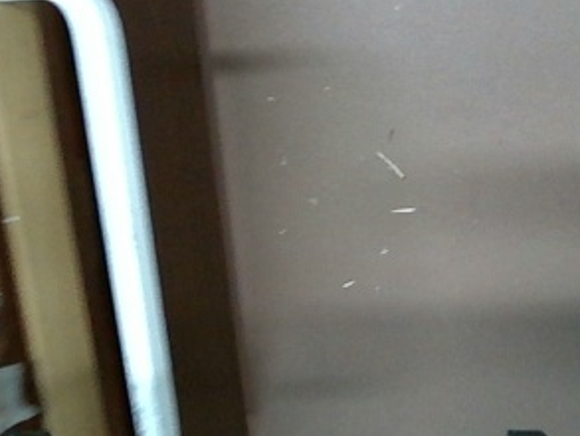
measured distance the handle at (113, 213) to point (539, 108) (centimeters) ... 20.5
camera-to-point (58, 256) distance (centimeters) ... 23.3
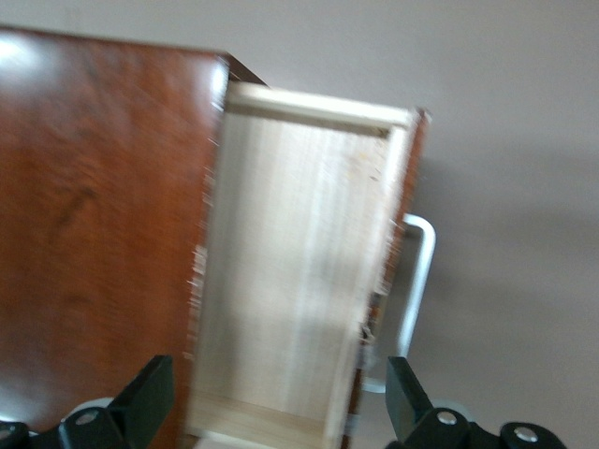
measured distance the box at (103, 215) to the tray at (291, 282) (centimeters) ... 17.8
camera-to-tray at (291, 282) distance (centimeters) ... 36.3
